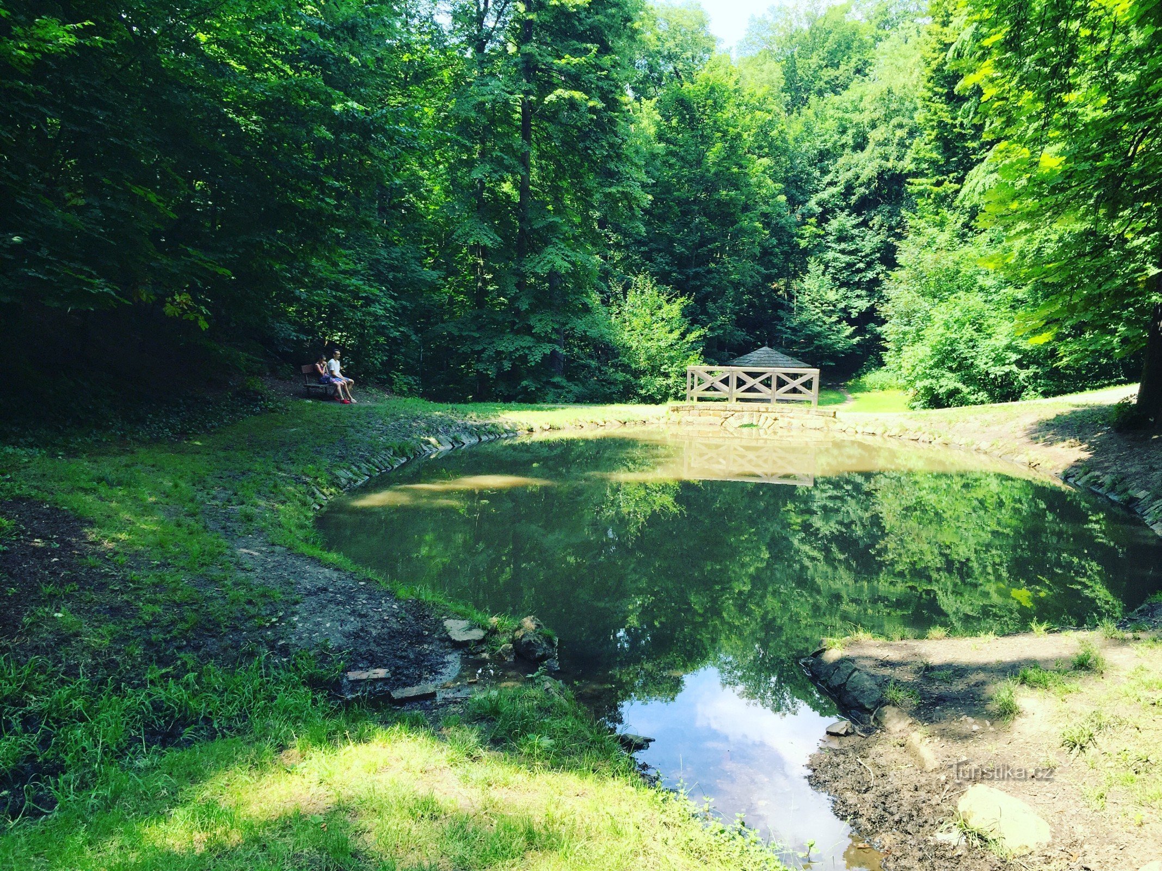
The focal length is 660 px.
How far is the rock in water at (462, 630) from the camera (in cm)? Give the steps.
Edges: (445, 629), (485, 633)
True span ≈ 32.6 cm
Span in the image = sqrt((485 - 445)^2 + (633 - 629)^2) = 40 px
Distance from the camera = focal length * true span / span in the image = 660 * 32.6 / 40 = 537.9 cm
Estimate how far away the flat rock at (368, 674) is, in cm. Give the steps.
Edges: (346, 676), (390, 672)
True span ≈ 30.0 cm
Span in the image = sqrt((390 - 346)^2 + (676 - 672)^2) = 44 px
Distance from the camera = focal length * true span / span in the image = 660 * 30.0 / 44 = 450.0 cm
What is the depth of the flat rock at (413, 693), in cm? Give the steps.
Edges: (391, 697), (436, 688)
True span ≈ 30.0 cm
Span in the image = sqrt((436 - 391)^2 + (697 - 688)^2) = 46 px
Distance from the camera = focal length * true span / span in the image = 660 * 30.0 / 46 = 430.4 cm
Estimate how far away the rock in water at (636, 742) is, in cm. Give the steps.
Edges: (617, 736), (654, 740)
True span ≈ 23.5 cm
Span in the image = sqrt((654 - 617)^2 + (740 - 736)^2) = 37 px
Distance from the camera = focal length * true span / span in the image = 660 * 23.5 / 37 = 419.2 cm
